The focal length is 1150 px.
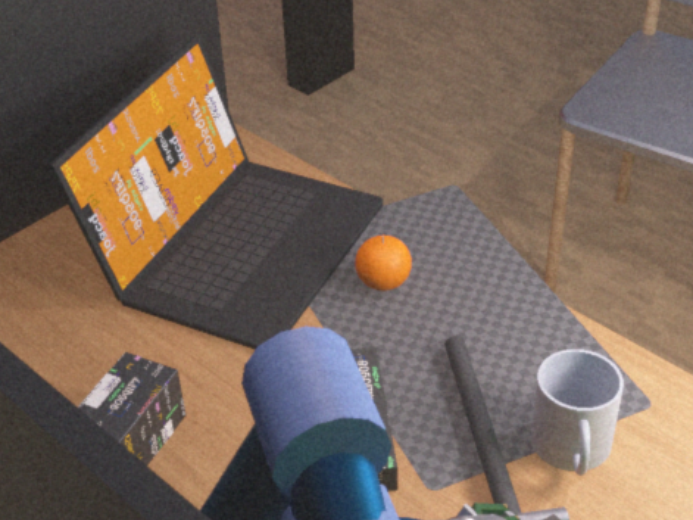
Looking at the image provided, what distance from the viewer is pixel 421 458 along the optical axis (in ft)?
4.155

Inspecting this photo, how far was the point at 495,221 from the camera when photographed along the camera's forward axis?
108.70 inches

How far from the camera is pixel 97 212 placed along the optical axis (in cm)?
142.3

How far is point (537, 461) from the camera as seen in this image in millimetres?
1259

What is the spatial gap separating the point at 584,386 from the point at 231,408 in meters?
0.402

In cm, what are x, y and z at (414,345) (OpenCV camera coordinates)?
(8.2, 10.4, 140.2)

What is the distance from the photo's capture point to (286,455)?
0.775 meters

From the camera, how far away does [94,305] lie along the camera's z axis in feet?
4.834

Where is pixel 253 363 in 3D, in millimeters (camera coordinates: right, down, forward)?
(-67, 75, 832)

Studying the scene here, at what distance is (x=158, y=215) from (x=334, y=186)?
0.262 meters

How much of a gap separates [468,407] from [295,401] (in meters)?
0.542

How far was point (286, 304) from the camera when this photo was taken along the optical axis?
1.447 metres

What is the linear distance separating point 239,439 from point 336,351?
502mm

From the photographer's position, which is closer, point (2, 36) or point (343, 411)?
point (343, 411)

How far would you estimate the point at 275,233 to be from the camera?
155.3 cm
